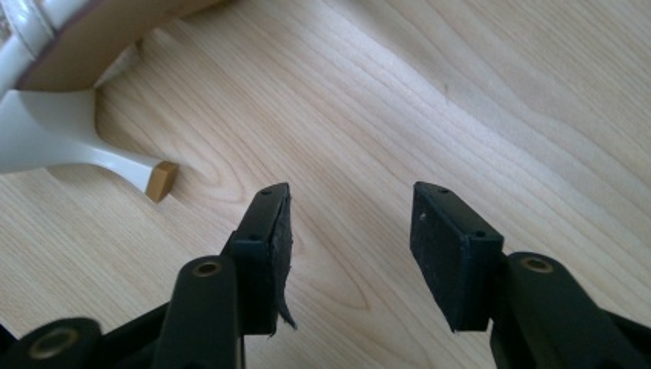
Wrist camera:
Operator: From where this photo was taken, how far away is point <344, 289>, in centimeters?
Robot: 15.4 cm.
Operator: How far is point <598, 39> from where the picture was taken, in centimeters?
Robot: 15.7 cm.
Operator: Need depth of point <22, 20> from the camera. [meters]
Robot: 0.102 m.
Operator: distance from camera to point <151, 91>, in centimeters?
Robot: 15.8 cm.
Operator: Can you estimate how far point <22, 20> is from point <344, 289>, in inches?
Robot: 5.9 in.
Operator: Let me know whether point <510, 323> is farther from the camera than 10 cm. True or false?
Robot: False.
